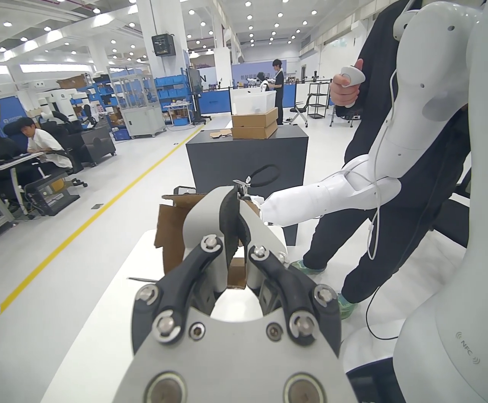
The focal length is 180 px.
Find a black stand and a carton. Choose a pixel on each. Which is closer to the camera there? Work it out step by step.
Black stand: at (248, 163), depth ~ 112.2 cm
Carton: at (171, 229), depth ~ 17.3 cm
Compare the depths: 17.3 < 112.2
Answer: carton
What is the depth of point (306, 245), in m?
1.516
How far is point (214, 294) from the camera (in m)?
0.093
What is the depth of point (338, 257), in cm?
140.0
